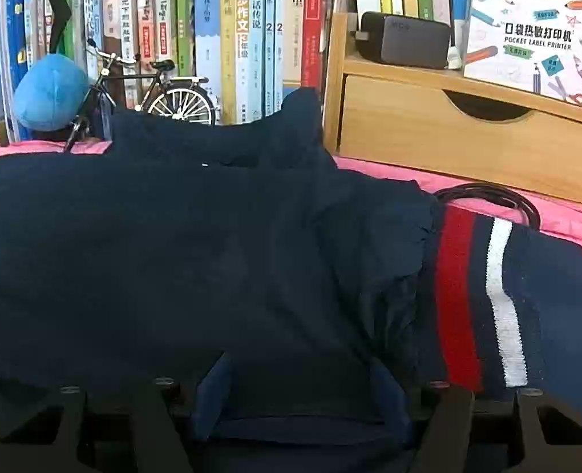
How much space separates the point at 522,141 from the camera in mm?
301

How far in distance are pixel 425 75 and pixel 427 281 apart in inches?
7.97

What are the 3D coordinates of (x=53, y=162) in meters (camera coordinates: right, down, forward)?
(-0.169, -0.055, 0.270)

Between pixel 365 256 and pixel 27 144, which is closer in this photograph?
pixel 365 256

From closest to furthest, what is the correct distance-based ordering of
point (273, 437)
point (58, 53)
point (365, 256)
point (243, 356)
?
point (273, 437), point (243, 356), point (365, 256), point (58, 53)

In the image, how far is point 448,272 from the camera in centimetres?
16.7

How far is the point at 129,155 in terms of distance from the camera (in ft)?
0.961

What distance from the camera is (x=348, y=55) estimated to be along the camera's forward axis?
31.7 centimetres

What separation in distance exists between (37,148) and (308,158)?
29.1 cm

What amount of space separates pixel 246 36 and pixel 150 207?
0.710ft

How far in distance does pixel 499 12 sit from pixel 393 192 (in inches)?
7.90

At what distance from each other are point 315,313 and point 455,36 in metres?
0.292

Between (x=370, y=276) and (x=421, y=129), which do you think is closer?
(x=370, y=276)

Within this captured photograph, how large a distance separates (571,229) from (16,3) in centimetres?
54.7

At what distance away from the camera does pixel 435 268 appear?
0.169 meters

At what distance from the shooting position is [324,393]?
0.139m

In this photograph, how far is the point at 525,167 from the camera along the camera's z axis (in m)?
0.308

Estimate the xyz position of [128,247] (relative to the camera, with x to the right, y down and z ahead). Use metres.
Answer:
(-0.079, 0.004, 0.199)

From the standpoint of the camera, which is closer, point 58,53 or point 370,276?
point 370,276

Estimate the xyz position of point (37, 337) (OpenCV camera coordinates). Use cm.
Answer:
(-9.9, 3.7, 14.3)

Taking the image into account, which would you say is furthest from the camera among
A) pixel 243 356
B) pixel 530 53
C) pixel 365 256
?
pixel 530 53

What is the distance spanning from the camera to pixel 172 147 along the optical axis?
1.018 ft

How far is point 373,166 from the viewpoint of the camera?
33.4 cm
